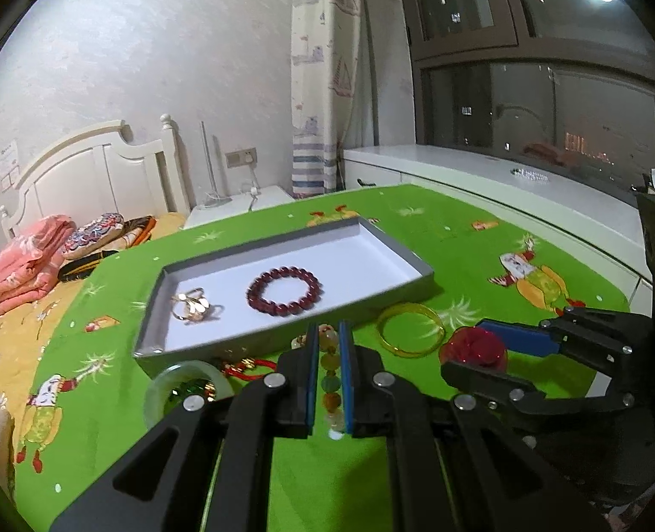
white ledge visible - Yes.
the grey tray at (395,294) distance from lens - 23.1 centimeters.
the spot at (371,213) depth - 47.3 centimeters.
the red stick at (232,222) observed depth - No red stick in view.
the spot at (201,63) distance from lens - 98.3 centimeters.
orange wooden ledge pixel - Not found.
